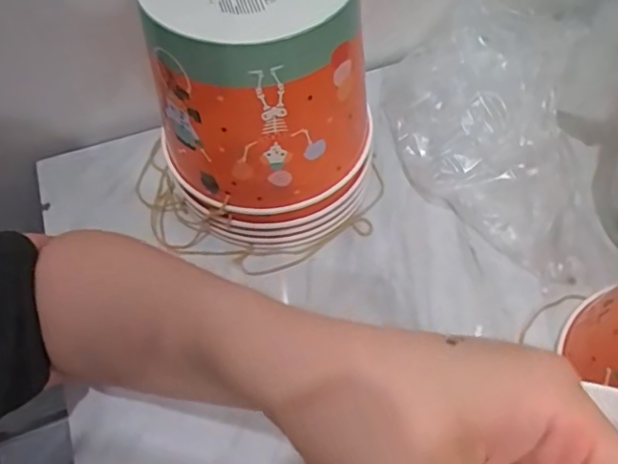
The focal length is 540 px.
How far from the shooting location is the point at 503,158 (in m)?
0.43

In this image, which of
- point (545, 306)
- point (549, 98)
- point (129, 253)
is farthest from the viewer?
point (549, 98)

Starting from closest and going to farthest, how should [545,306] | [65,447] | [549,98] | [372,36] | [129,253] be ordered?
[129,253] → [545,306] → [549,98] → [372,36] → [65,447]

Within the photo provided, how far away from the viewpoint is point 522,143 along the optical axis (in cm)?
42.6

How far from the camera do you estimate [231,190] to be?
1.226 feet

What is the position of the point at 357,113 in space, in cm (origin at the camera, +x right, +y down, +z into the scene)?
(3.3, -8.2, 36.5)

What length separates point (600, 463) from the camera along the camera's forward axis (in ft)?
0.48

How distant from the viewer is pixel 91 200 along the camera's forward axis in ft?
1.52

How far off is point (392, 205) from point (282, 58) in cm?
19.4

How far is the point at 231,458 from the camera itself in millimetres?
342

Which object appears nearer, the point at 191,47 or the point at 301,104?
the point at 191,47

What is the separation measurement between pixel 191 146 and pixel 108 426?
0.622 feet

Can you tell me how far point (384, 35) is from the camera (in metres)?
0.50

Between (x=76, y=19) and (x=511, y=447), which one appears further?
(x=76, y=19)

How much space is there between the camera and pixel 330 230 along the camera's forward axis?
0.43 meters

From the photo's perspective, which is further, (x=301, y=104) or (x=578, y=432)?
(x=301, y=104)

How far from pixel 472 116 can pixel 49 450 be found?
34.63 inches

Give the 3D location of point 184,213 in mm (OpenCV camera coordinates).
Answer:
(-101, -16, 444)

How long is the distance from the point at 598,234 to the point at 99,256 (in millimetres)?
363

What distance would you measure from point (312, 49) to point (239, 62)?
0.136ft

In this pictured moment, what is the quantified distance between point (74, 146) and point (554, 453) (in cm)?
46.1

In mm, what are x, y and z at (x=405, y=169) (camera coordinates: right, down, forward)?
(82, -54, 456)

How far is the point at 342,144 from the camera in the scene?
37.0 centimetres
